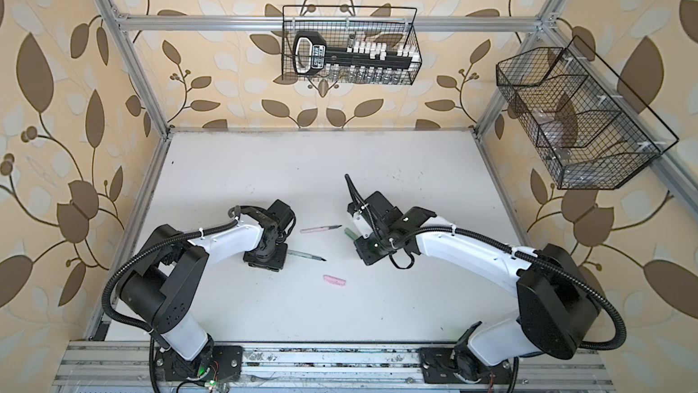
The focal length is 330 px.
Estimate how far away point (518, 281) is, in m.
0.444
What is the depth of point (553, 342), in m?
0.440
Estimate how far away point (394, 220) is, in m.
0.681
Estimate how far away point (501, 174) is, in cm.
115.2
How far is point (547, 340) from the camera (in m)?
0.446
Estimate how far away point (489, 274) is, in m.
0.499
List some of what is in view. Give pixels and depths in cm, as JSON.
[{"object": "pink pen cap", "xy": [326, 278], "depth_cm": 87.7}, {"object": "green pen", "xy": [304, 255], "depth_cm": 91.3}]
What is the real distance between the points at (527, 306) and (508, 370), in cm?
44.2
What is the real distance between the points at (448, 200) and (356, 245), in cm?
42.3
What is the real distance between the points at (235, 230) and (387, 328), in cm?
47.4
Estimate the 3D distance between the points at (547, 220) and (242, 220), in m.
0.859
